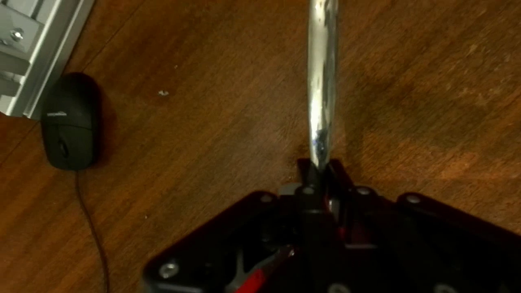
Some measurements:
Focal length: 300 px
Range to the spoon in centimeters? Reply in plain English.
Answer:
13.8 centimetres from the camera.
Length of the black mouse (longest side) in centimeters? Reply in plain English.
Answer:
10.4 centimetres.
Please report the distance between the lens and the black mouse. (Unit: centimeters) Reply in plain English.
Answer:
Estimated at 30.5 centimetres.
